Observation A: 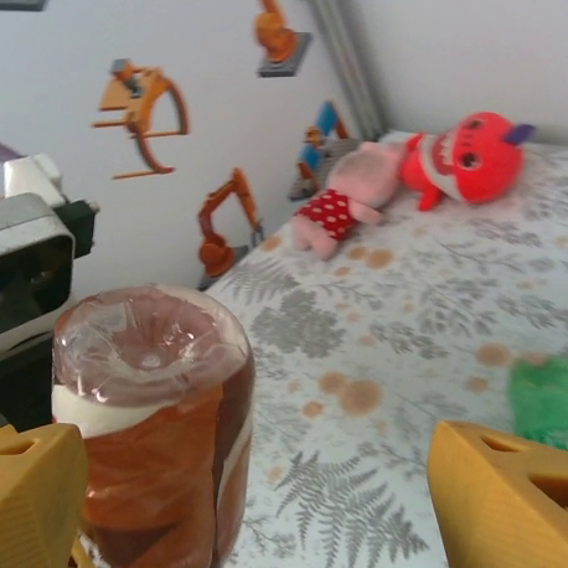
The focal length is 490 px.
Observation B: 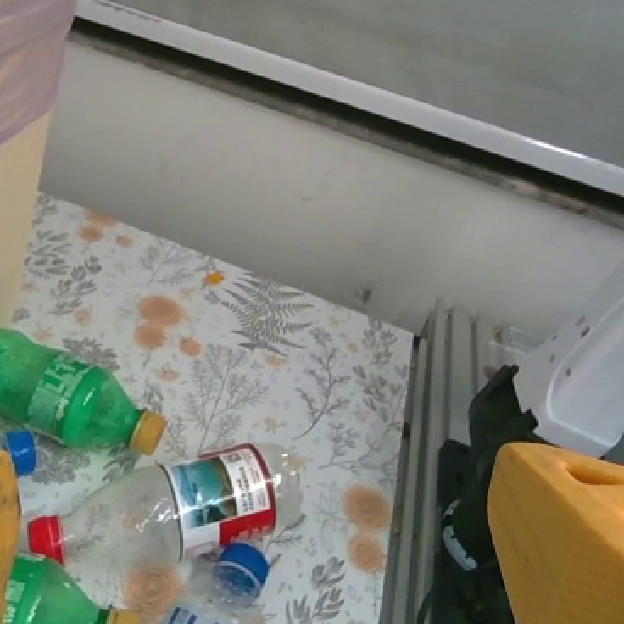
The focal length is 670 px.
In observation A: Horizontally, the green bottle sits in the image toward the right.
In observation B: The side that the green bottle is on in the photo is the left.
